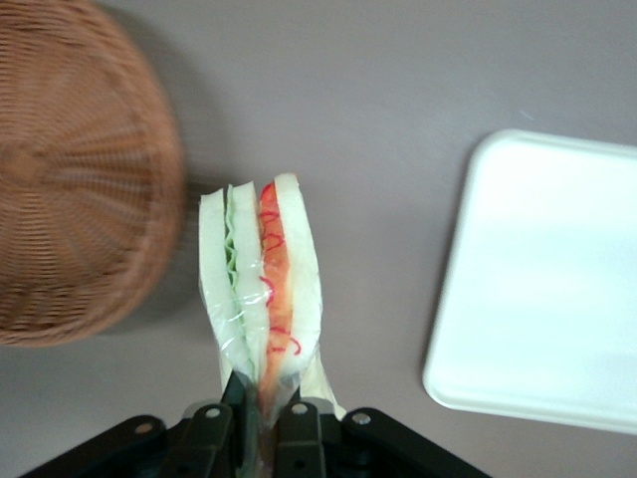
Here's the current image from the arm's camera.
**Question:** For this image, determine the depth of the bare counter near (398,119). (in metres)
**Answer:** 0.331

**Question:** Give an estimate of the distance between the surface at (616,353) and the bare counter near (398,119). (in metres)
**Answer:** 0.310

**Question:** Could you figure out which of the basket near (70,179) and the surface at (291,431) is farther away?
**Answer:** basket near (70,179)

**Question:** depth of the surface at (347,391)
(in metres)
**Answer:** 0.389

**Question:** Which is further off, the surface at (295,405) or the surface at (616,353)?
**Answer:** surface at (616,353)

